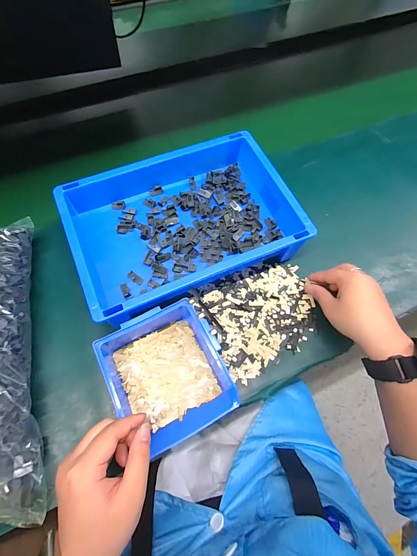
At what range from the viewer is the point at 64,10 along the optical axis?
0.514 m

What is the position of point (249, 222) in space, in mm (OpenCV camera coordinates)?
(63, -87, 446)

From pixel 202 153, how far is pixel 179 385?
0.359m

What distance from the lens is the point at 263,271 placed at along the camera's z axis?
436mm

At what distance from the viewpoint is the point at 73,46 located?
566mm

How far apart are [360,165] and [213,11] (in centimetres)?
66.5

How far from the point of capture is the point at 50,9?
1.671 feet

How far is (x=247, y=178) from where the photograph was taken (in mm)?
482

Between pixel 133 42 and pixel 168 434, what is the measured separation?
0.941 meters

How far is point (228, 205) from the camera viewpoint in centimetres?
45.4

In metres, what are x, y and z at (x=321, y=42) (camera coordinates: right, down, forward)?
(0.311, -0.651, 0.792)

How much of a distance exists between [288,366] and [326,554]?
177 millimetres

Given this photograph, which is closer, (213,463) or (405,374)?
(405,374)

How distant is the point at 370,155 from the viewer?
1.863 feet

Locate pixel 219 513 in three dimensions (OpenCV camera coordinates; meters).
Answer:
(0.013, 0.290, 0.363)

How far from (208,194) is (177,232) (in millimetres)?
87

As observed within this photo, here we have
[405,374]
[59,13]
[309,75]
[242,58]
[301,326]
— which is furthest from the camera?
[309,75]

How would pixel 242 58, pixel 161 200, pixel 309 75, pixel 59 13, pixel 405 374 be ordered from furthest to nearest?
1. pixel 309 75
2. pixel 242 58
3. pixel 59 13
4. pixel 161 200
5. pixel 405 374

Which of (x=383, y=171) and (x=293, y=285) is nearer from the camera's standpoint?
(x=293, y=285)

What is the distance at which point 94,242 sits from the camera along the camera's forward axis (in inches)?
16.95

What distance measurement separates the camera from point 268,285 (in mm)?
424

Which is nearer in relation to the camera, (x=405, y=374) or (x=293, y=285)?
(x=405, y=374)

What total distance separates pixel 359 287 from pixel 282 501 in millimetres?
284
